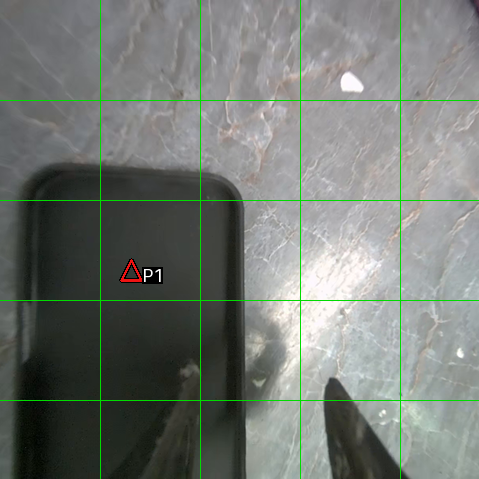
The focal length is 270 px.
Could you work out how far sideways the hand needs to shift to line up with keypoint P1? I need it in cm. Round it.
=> Left by 5 centimetres.
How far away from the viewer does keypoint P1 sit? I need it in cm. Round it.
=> 10 centimetres.
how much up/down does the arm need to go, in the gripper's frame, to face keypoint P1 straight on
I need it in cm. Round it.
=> Up by 3 centimetres.
